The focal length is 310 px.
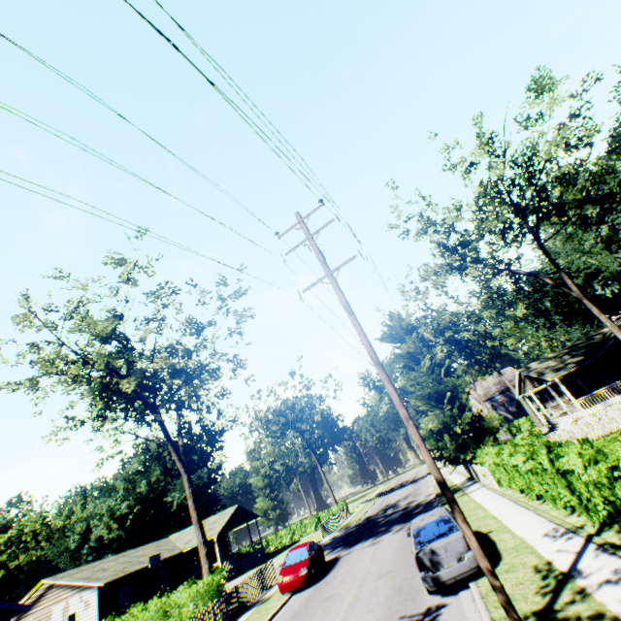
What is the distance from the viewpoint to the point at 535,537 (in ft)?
31.4

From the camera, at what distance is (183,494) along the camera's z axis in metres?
48.3

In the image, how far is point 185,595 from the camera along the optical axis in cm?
1677

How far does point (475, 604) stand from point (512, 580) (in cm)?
108

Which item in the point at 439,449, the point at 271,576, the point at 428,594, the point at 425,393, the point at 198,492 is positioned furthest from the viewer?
the point at 198,492

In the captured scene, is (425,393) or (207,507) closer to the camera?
(425,393)

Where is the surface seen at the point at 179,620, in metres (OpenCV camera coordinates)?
(-6.78, 15.99, 16.02)

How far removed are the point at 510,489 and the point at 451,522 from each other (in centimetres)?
1046

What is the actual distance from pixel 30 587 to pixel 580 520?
109 metres

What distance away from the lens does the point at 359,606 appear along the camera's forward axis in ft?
35.2

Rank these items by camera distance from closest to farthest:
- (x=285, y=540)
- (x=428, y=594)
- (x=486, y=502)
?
(x=428, y=594)
(x=486, y=502)
(x=285, y=540)

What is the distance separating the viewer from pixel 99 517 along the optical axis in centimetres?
4547

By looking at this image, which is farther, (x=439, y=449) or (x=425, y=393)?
(x=425, y=393)

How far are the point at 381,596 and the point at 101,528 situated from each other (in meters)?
55.4

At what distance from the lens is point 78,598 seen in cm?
2625

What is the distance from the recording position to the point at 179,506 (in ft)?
173

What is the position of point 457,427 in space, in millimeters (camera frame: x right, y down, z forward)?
(12065, 9596, 25484)

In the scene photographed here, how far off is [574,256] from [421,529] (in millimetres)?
43254

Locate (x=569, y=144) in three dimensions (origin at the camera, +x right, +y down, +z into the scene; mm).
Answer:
(18647, -12000, 22391)

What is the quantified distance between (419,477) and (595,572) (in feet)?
177

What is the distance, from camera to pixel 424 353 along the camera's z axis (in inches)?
1148

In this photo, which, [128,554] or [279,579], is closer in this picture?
[279,579]

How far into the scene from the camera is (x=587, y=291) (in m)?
37.3
